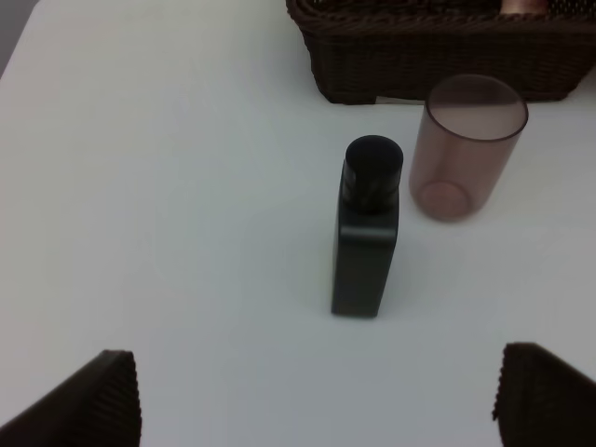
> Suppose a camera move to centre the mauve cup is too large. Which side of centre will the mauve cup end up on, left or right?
Left.
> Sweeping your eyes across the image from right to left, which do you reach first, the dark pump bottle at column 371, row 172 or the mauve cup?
The mauve cup.
